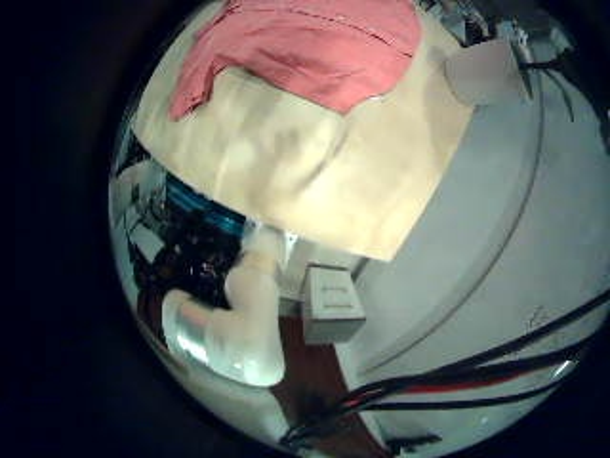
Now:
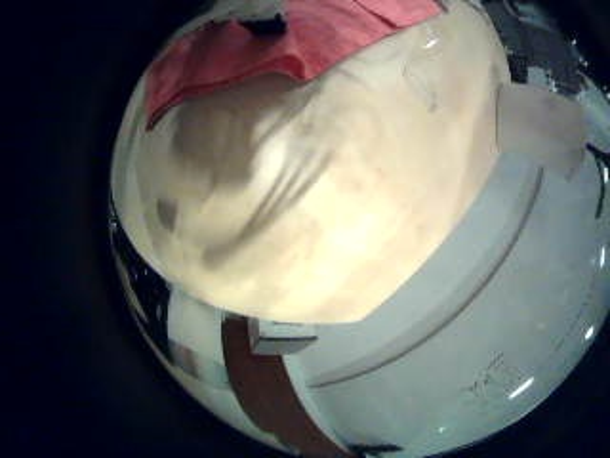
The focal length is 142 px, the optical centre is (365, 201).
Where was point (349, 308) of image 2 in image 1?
[376, 238]
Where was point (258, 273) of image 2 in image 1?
[318, 196]
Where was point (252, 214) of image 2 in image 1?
[317, 162]
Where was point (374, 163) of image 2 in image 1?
[362, 134]
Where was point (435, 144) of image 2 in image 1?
[394, 118]
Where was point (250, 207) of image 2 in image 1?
[316, 159]
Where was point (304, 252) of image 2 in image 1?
[340, 181]
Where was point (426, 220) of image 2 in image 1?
[409, 163]
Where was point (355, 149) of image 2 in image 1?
[353, 130]
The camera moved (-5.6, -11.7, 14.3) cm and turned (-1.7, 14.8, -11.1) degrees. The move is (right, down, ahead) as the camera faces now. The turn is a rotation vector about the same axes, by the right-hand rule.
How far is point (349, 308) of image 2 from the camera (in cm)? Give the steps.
In image 1: (376, 238)
Lens distortion: too large to triangulate
Depth by eye ≈ 23.0 cm
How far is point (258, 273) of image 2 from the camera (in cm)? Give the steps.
In image 1: (318, 196)
Lens distortion: too large to triangulate
Depth by eye ≈ 11.2 cm
